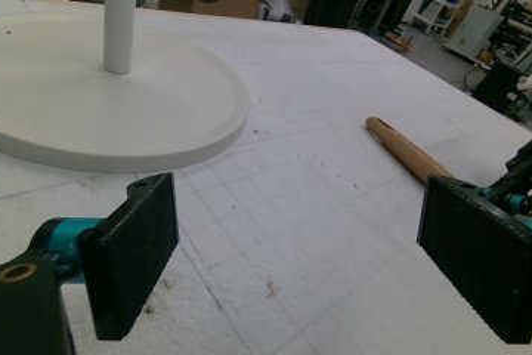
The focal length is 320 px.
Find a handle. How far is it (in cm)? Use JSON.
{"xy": [404, 151], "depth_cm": 29.2}
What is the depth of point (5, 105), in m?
0.18
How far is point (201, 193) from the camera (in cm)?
19.2
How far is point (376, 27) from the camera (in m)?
3.63
